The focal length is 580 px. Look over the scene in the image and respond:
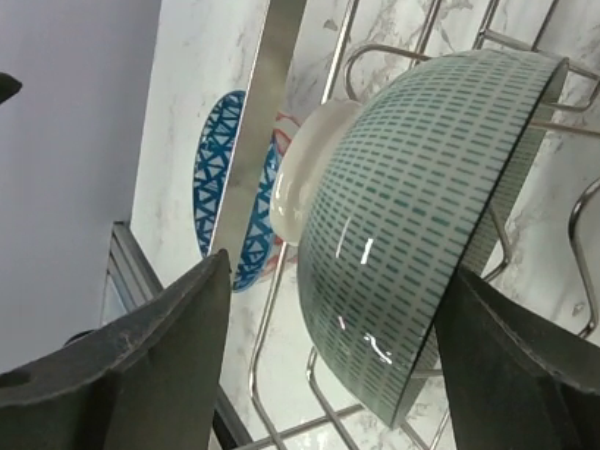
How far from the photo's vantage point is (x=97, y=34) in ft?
2.208

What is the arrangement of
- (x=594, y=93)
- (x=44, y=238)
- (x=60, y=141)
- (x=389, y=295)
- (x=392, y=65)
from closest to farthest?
(x=389, y=295), (x=594, y=93), (x=392, y=65), (x=60, y=141), (x=44, y=238)

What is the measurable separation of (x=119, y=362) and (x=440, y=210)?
0.066m

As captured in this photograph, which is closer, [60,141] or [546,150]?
[546,150]

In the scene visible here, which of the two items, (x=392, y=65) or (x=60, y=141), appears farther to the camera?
(x=60, y=141)

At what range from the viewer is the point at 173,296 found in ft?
0.376

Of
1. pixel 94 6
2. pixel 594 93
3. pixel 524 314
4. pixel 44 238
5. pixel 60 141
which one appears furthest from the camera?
pixel 44 238

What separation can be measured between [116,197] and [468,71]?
70.8 centimetres

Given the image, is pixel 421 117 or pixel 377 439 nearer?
pixel 421 117

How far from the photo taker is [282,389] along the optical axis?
0.409 metres

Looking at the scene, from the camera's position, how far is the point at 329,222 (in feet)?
0.446

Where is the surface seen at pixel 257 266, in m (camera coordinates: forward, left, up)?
(0.314, 0.022, -0.022)

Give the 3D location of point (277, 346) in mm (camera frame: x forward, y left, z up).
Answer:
(414, 15, -86)

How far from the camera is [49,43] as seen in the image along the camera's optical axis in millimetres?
654

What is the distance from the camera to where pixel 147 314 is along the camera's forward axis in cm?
10.6

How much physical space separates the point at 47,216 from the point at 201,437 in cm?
69.8

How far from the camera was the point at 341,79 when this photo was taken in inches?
13.43

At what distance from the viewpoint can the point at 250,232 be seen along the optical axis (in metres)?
0.303

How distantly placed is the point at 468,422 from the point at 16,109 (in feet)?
2.254

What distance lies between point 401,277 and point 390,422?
0.135 ft

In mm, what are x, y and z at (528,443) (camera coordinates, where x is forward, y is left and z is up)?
(75, -30, -29)

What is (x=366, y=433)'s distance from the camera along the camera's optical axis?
0.328 metres

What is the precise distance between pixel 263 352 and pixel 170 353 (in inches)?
13.43
